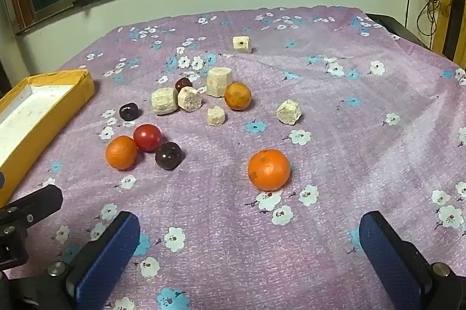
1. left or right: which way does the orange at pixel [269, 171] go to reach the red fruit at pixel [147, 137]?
left
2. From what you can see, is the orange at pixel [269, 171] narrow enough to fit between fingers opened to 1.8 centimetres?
nope
